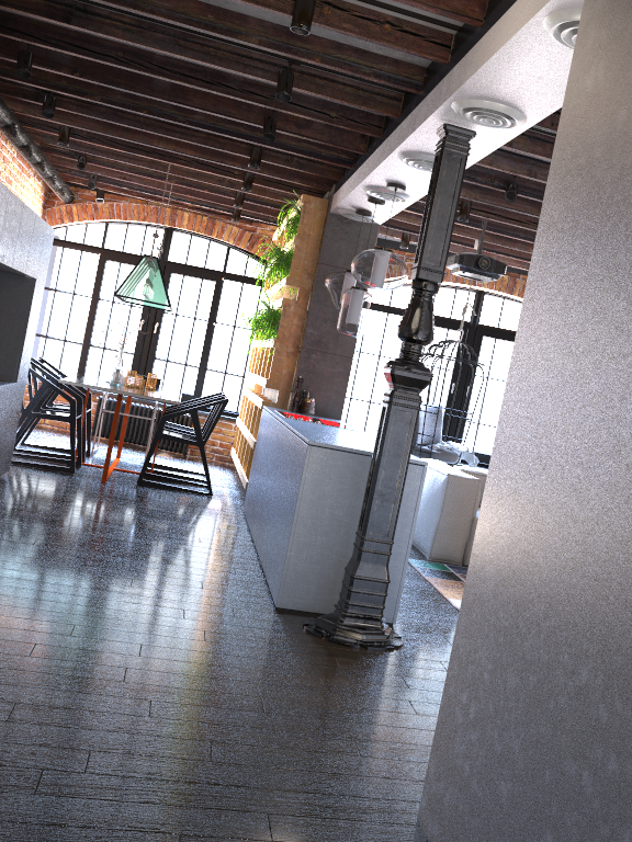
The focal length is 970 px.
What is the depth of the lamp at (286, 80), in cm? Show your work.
Edge pixels: (289, 62), (284, 102)
Physical span ≈ 21.0 cm
Apparent span = sqrt((289 - 284)^2 + (102 - 62)^2) = 40 px
Distance from the camera = focal length * physical span / apparent span = 970 * 21.0 / 40 = 509.2 cm
